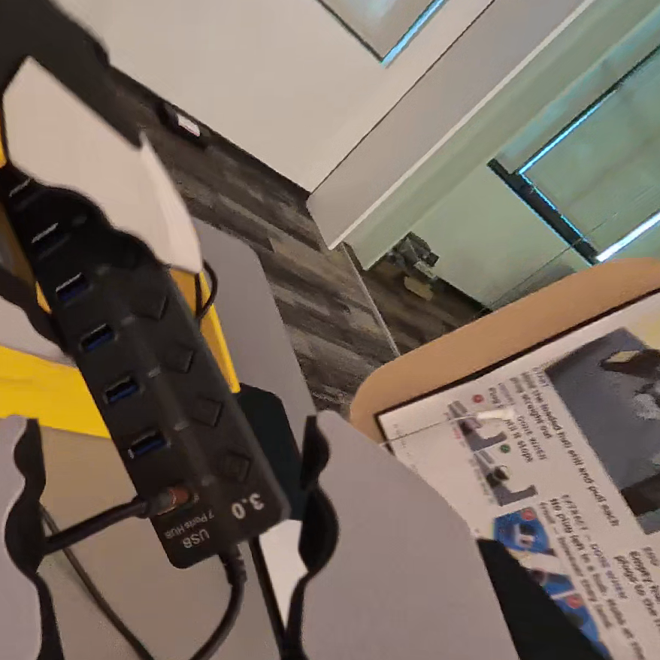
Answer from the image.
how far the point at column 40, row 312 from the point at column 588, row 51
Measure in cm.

368.4 cm

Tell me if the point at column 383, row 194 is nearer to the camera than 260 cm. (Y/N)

N

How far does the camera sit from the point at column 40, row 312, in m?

0.214 m

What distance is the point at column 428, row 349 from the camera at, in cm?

49.9 cm

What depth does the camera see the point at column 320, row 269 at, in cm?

337.7 cm

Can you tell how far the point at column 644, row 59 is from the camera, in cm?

433.8 cm

